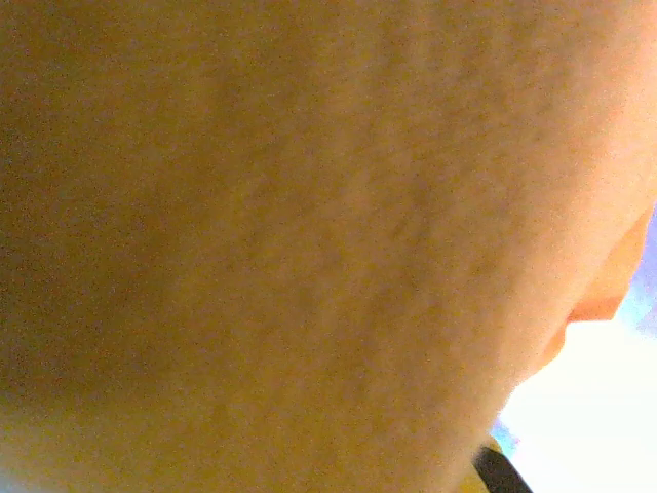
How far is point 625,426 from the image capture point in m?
0.412

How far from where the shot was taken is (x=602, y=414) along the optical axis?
42.6cm

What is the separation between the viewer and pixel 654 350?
0.359 m

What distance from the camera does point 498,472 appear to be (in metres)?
0.056

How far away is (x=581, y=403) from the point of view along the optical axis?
17.33 inches

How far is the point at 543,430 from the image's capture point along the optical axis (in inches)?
19.35

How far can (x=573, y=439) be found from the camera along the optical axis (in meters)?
0.466
